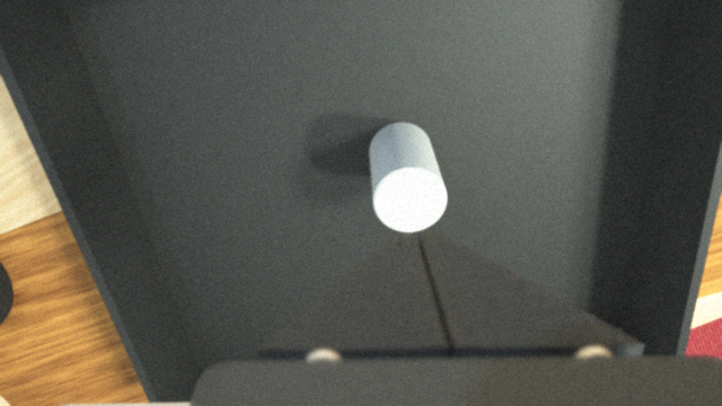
From where the picture was taken, pixel (98, 239) is about twenty-six centimetres away.
From the lens, pixel (335, 126) is about twenty-eight centimetres away.
The cylinder at (405, 178) sits twenty-four centimetres from the camera.
